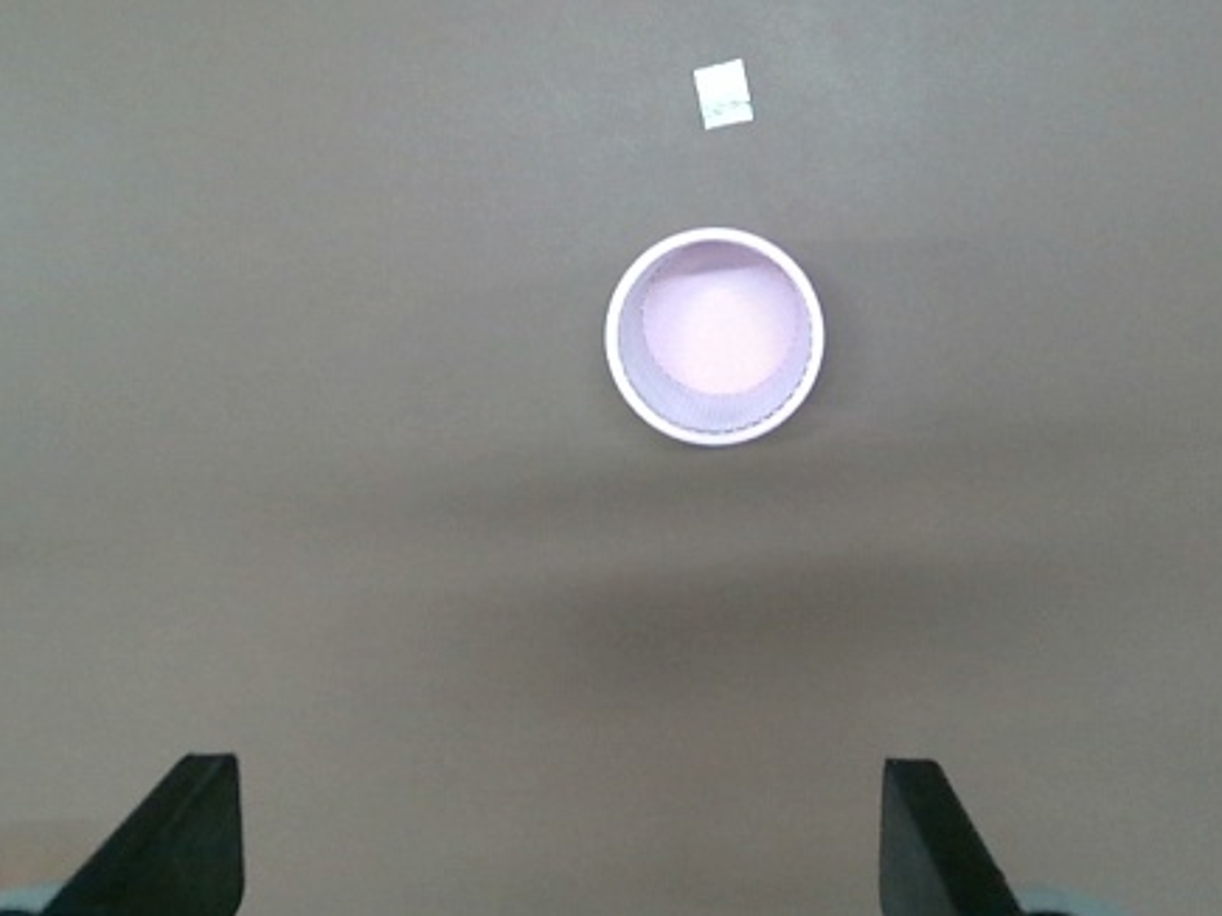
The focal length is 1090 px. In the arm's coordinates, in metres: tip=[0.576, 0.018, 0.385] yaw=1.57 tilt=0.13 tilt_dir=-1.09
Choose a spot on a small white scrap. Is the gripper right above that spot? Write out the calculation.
Small white scrap: pixel (720, 85)
Going straight down, the gripper lands at: (693, 399)
Gap right in the image ≈ 0.012 m
Gap up in the image ≈ 0.144 m
Image right, in the arm's axes = (cos(yaw), sin(yaw)) = (cos(1.57), sin(1.57)) = (0.001, 1.000)
Image up, in the arm's axes = (-sin(yaw), cos(yaw)) = (-1.000, 0.001)
Move = gap right × image right + gap up × image up = 0.012 × (0.001, 1.000) + 0.144 × (-1.000, 0.001) = (-0.144, 0.012) m
Goal = tip + move = (0.576, 0.018) + (-0.144, 0.012) = (0.432, 0.030) m
Distance to move = √((-0.144)² + 0.012²) = 0.144 m
Lined up (within 0.02 m)? 0.144 ≥ 0.02, so no
